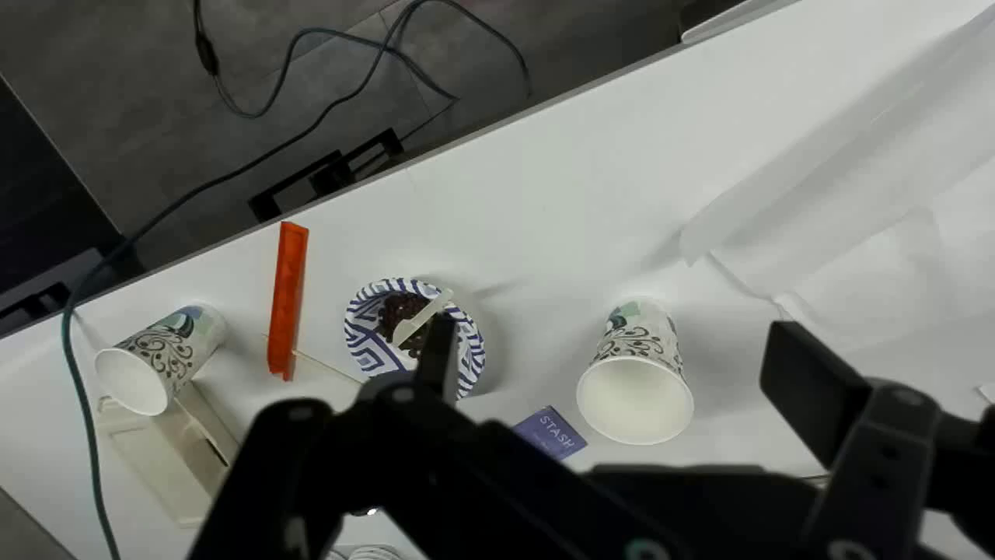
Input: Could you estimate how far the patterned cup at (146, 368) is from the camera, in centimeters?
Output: Depth: 57.7 centimeters.
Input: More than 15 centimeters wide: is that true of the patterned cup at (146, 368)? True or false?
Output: false
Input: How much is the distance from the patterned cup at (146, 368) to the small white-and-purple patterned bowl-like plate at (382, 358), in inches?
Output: Somewhere around 9.2 inches.
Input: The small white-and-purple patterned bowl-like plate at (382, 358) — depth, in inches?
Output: Depth: 24.1 inches.
